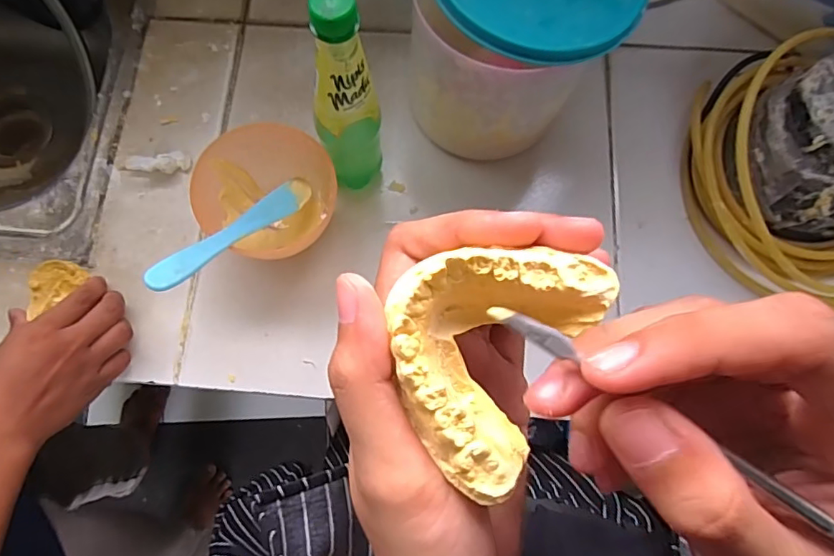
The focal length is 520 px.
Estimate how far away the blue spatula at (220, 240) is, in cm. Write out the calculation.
Edge pixels: (146, 288), (308, 186)
True size ≈ 15.8 cm
Size in pixels = √((308 − 146)² + (288 − 186)²) = 191 px
Depth = focal length × true size / size in pixels = 520 × 15.8 / 191 = 43.0 cm
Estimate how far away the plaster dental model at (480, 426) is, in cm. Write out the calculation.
Edge pixels: (498, 248), (498, 504)
True size ≈ 7.0 cm
Size in pixels = 504 − 248 = 256 px
Depth = focal length × true size / size in pixels = 520 × 7.0 / 256 = 14.2 cm
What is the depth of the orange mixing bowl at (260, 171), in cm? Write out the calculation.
Edge pixels: (188, 191), (338, 191)
True size ≈ 13.4 cm
Size in pixels = 338 − 188 = 150 px
Depth = focal length × true size / size in pixels = 520 × 13.4 / 150 = 46.5 cm
